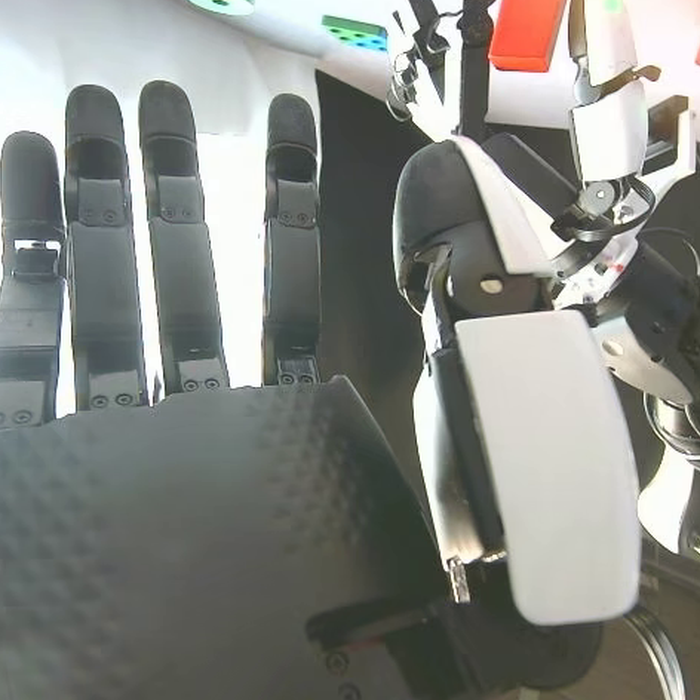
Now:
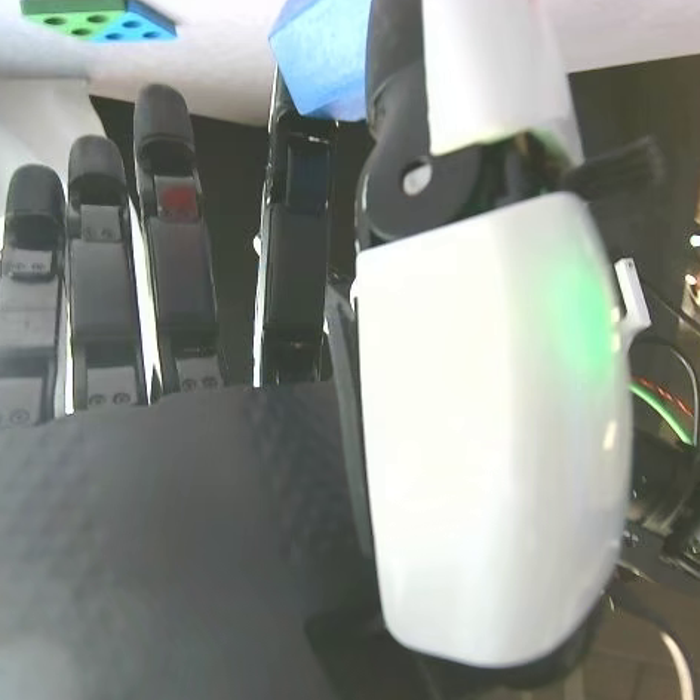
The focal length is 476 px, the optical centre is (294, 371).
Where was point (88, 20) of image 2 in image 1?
[354, 34]
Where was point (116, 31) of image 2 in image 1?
[364, 42]
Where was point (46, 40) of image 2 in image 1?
[317, 33]
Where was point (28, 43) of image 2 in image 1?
[304, 31]
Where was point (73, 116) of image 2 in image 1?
[304, 82]
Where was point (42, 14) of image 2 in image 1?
[332, 26]
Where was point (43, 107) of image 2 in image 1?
[288, 72]
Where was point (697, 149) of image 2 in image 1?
out of view
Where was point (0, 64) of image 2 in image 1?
[271, 35]
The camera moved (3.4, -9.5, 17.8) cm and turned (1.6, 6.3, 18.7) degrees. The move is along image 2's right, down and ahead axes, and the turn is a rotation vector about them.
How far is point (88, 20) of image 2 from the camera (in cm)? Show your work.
In image 1: (354, 34)
Lens distortion: too large to triangulate
Depth ≈ 30.1 cm
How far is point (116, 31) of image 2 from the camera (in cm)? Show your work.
In image 1: (364, 42)
Lens distortion: too large to triangulate
Depth ≈ 32.5 cm
